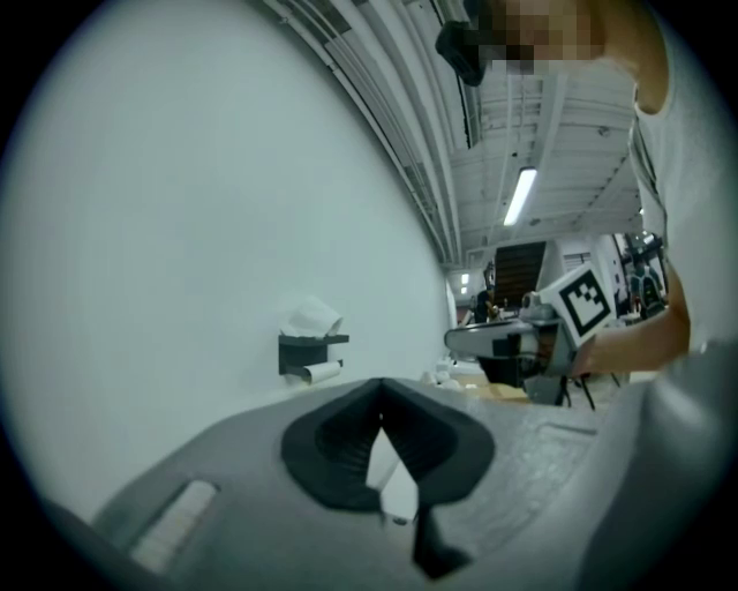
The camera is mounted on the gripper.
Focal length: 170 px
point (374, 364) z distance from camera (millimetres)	764
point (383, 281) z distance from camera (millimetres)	965
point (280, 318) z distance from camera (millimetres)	390
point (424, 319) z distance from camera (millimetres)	1826
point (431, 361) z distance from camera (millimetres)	2007
